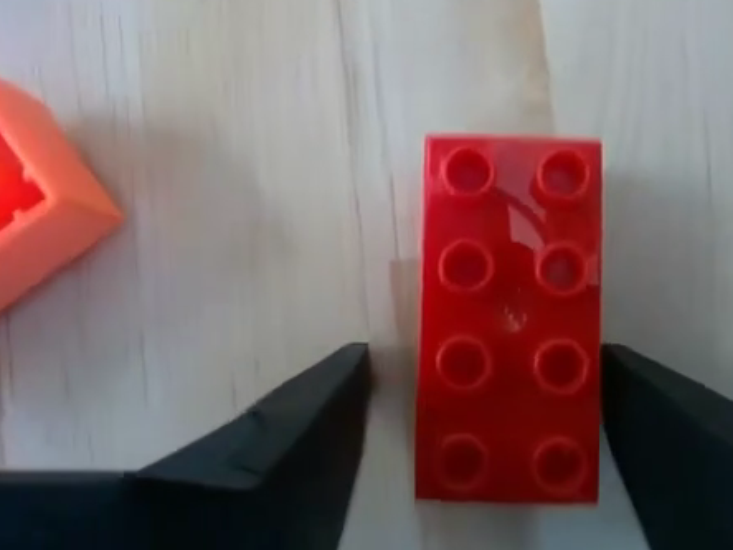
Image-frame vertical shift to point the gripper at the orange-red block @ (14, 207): up
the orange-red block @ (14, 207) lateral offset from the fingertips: left 0.084 metres
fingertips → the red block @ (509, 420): 0.023 metres
